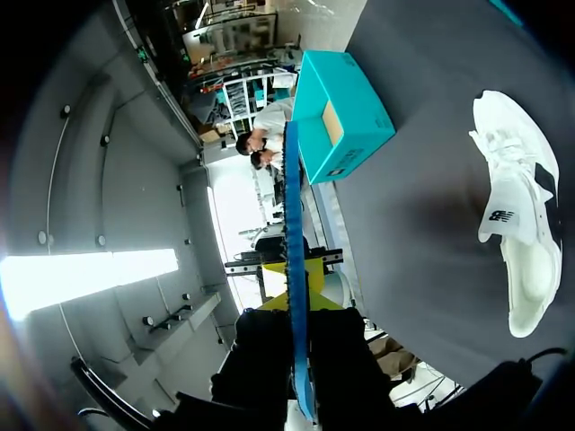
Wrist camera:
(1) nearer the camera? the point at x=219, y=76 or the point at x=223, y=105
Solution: The nearer one is the point at x=219, y=76.
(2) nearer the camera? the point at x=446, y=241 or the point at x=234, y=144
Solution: The nearer one is the point at x=446, y=241.
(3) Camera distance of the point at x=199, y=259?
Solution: Roughly 441 centimeters.
